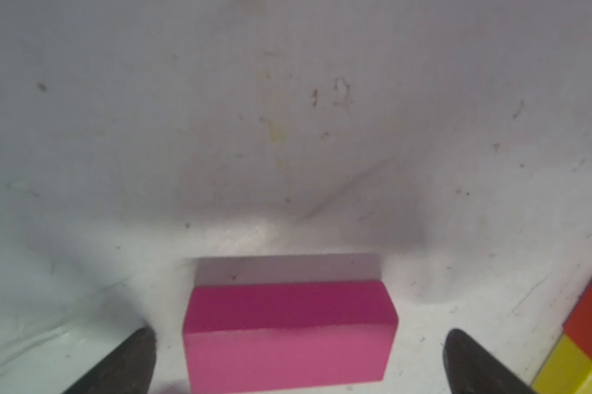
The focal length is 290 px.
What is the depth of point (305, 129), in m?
0.072
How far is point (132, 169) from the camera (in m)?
0.072
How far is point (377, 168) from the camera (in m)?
0.079
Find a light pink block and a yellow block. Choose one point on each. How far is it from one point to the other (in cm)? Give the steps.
Light pink block: at (273, 336), depth ≈ 8.0 cm
Yellow block: at (586, 389), depth ≈ 11.5 cm
Offset in the image plane ≈ 12.5 cm
Depth offset = 11.5 - 8.0 = 3.5 cm
Total distance = √(offset in the image plane² + depth offset²) = √(12.5² + 3.5²) = 13.0 cm
